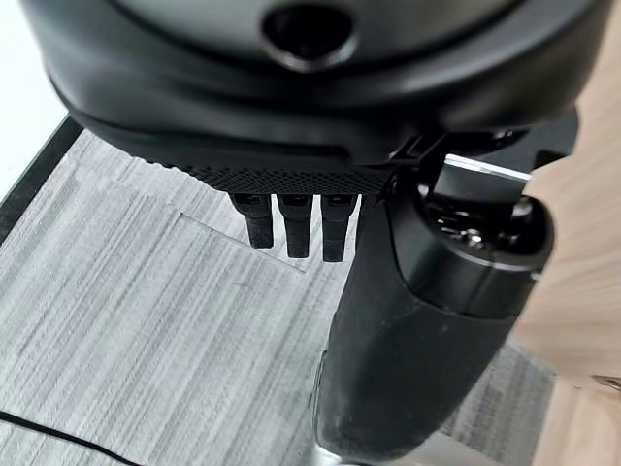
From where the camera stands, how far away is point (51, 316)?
0.623 m

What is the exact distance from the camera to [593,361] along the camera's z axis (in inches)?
17.97

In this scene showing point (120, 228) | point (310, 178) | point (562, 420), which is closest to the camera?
point (310, 178)

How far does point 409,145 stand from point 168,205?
735 mm

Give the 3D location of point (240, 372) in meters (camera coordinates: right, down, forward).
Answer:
(-0.167, 0.257, 0.596)

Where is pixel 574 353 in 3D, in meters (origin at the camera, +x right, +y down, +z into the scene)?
(0.416, 0.179, 0.481)

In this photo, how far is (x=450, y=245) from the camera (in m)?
0.061

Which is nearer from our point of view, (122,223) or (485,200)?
(485,200)

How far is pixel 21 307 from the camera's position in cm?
62.8

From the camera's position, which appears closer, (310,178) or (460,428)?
(310,178)

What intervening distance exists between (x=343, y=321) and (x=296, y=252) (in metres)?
0.097

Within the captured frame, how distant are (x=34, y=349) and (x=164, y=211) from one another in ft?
1.256

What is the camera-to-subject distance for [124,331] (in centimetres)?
61.6

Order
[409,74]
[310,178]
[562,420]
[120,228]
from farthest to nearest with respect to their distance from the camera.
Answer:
[120,228]
[562,420]
[310,178]
[409,74]

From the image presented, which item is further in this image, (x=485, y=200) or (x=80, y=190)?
(x=80, y=190)

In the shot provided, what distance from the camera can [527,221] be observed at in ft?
0.217

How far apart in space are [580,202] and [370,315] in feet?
0.953

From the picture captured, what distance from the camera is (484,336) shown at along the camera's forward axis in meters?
0.068

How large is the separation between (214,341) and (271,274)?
0.583 ft

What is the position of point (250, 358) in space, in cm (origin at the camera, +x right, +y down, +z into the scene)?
(-14.7, 23.2, 60.2)

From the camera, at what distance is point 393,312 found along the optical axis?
0.074 meters

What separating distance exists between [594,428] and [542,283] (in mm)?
337

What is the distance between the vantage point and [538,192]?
0.946 feet
